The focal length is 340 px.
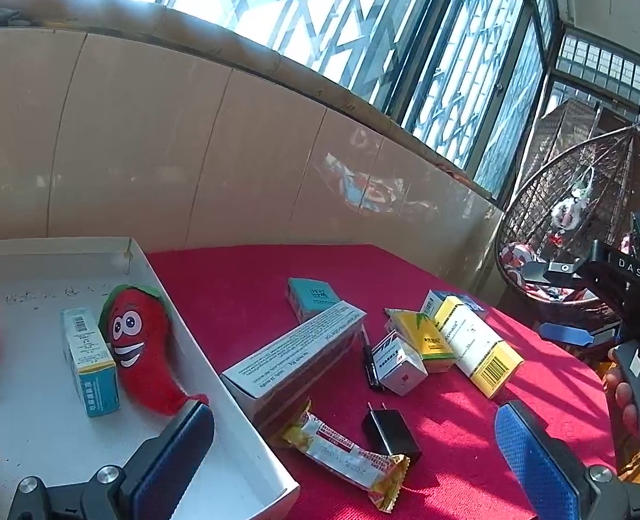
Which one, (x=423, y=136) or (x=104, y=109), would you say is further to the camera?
(x=423, y=136)

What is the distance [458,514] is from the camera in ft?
0.532

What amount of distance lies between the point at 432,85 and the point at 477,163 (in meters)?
0.528

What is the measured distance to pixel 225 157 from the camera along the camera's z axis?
0.429 metres

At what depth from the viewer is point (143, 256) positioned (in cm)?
28.6

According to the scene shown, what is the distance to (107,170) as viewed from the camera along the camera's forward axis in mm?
313

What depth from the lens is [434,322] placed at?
373mm

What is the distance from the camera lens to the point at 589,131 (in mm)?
1624

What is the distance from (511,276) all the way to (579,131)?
144.9 cm

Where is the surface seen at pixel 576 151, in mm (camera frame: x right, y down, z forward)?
(1291, -620, 1314)

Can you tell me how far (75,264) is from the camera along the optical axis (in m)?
0.278

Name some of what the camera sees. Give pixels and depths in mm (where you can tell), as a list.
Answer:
- snack bar (347, 455): 173 mm
- teal-and-white box (88, 365): 150 mm
- hanging wicker chair (593, 228): 1472 mm
- long white box (299, 359): 219 mm
- yellow tissue pack (425, 339): 330 mm
- white tray (47, 424)

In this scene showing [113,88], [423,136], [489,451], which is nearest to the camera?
[489,451]

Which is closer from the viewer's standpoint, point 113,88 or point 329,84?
point 113,88

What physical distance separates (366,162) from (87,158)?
1.709ft

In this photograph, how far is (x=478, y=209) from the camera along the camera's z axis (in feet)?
4.926

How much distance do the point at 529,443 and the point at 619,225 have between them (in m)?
2.176

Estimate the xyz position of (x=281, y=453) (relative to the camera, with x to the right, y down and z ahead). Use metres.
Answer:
(-0.027, 0.120, 0.187)
